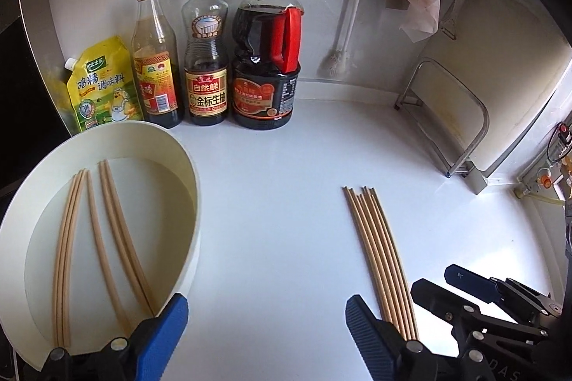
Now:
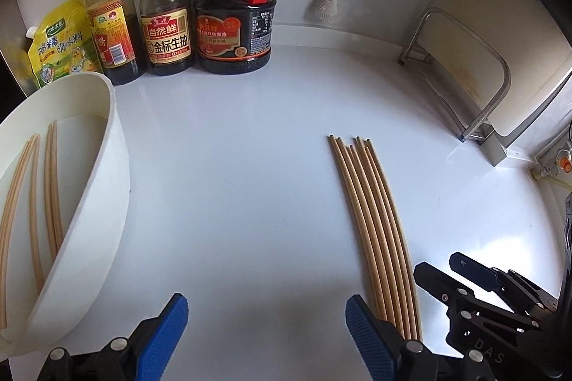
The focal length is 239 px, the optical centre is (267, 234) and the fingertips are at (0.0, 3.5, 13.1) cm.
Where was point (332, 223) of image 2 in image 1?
[347, 261]
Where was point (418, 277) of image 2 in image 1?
[417, 296]
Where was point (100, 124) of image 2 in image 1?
[156, 168]
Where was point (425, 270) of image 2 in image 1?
[424, 287]
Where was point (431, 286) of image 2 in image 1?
[433, 305]
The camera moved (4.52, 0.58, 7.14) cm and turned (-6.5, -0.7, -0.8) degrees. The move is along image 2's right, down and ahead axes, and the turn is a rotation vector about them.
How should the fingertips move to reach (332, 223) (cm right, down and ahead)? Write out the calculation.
Same point in image 1: (347, 261)
Lens distortion: too large to triangulate
Depth by eye ≈ 19.5 cm
Right of the camera ≈ 5.5 cm
Down from the camera ≈ -0.9 cm
From the fingertips = (right, down, depth) - fingertips = (5.5, -0.9, 19.5) - (0.0, 3.5, 13.1) = (5.5, -4.4, 6.4) cm
Between the fingers? no
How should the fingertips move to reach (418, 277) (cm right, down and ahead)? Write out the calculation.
Same point in image 1: (417, 296)
Lens distortion: too large to triangulate
Depth by eye ≈ 14.8 cm
Right of the camera ≈ 11.1 cm
Down from the camera ≈ 3.2 cm
From the fingertips = (right, down, depth) - fingertips = (11.1, 3.2, 14.8) - (0.0, 3.5, 13.1) = (11.1, -0.3, 1.7) cm
Between the fingers? no
